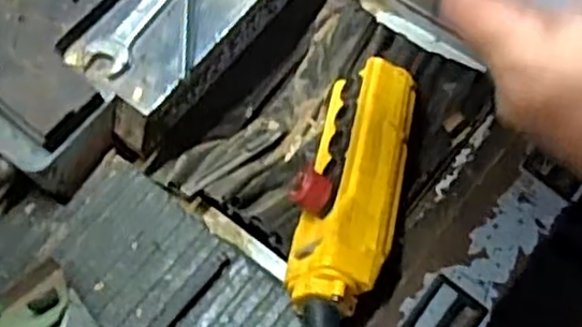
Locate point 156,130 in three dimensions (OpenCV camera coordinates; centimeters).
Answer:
(-11.2, -2.7, 63.0)

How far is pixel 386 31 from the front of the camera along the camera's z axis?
68.0 cm

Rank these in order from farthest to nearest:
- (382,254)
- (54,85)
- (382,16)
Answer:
(382,16) > (54,85) > (382,254)

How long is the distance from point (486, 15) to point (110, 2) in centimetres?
42.2

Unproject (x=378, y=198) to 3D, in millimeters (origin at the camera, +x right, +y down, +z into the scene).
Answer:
(67, 27, 561)

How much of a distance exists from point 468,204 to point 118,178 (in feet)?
0.954

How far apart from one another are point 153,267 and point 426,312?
22.0cm

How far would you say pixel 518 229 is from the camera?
0.567 m

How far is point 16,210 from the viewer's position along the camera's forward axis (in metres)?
0.628

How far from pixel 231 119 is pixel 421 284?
24.2 cm

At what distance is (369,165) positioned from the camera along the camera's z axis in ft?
1.885

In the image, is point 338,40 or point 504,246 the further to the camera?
point 338,40

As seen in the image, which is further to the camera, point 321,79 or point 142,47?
point 321,79

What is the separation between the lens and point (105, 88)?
0.609m

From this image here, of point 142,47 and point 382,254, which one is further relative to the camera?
point 142,47

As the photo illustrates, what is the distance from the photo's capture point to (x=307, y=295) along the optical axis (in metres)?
0.527

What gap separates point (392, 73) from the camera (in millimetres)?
635

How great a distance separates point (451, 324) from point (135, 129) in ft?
0.975

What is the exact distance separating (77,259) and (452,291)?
0.989 feet

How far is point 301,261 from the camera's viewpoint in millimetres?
547

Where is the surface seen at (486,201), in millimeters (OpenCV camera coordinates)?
(157, 30, 580)

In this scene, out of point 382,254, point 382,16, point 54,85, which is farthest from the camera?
point 382,16

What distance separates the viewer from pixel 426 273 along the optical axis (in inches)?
22.02
